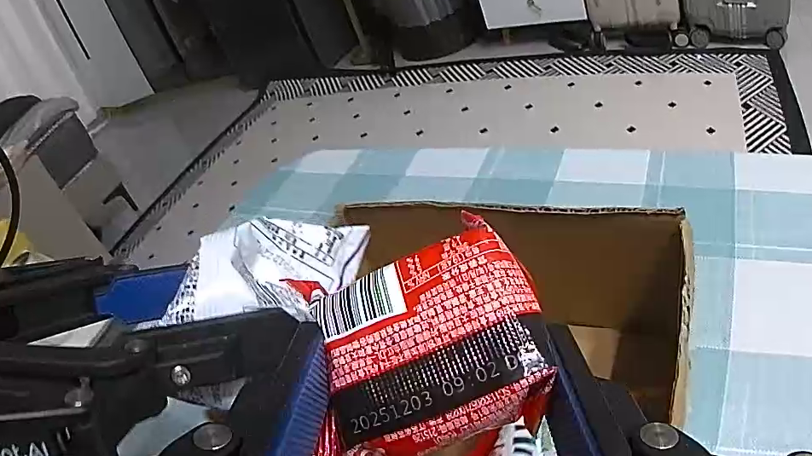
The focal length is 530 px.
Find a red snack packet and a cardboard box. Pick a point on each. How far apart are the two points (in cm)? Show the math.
Red snack packet: at (439, 351), depth ≈ 10.4 cm
Cardboard box: at (614, 274), depth ≈ 25.6 cm
Offset across the image ≈ 9.2 cm
Depth offset = 25.6 − 10.4 = 15.2 cm
Total distance = √(offset across the image² + depth offset²) = √(9.2² + 15.2²) = 17.8 cm
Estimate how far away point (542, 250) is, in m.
0.264
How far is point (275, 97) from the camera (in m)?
2.085
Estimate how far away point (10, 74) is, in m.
2.427
